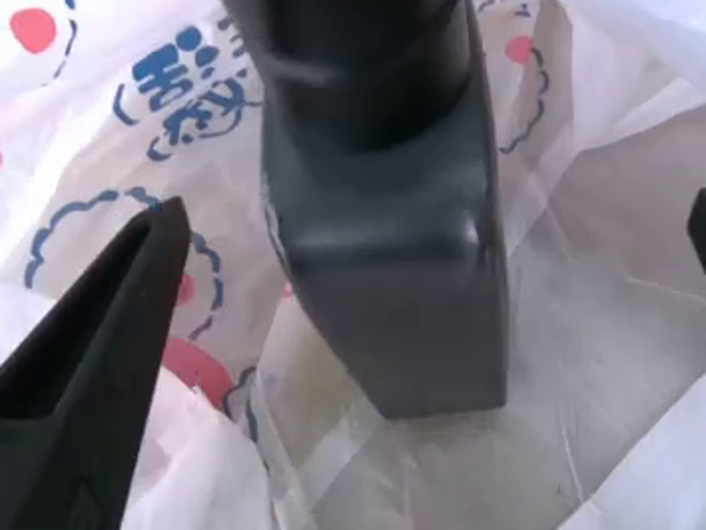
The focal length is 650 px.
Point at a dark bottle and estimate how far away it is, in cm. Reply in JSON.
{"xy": [367, 72], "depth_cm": 7.7}
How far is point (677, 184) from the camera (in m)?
0.19
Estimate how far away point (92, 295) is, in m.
0.09
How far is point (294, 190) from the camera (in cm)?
9.3
